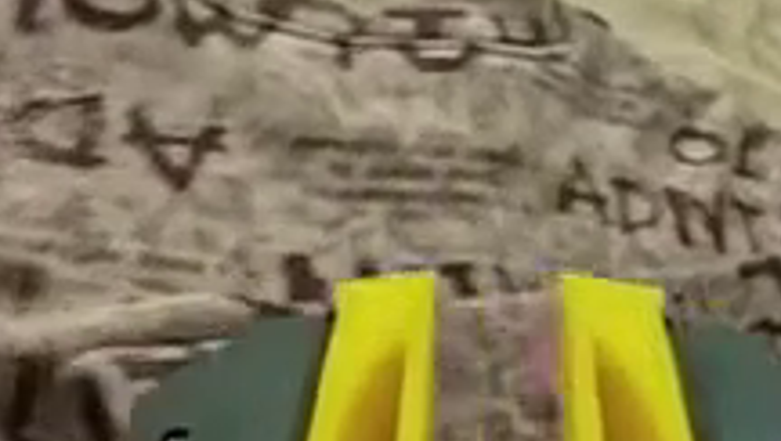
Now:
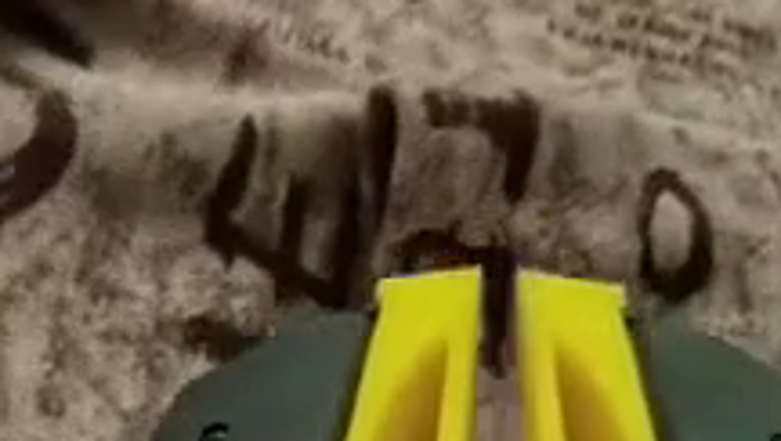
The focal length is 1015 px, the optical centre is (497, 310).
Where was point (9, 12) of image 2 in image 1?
out of view
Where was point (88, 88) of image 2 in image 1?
out of view
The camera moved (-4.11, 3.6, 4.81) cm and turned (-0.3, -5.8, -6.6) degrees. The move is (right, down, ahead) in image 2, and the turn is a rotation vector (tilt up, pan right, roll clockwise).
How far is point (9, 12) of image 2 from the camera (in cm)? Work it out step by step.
Match in image 1: out of view, so can't triangulate
Estimated depth ≈ 17.9 cm
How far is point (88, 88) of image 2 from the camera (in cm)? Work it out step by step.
Match in image 1: out of view, so can't triangulate
Estimated depth ≈ 18.5 cm
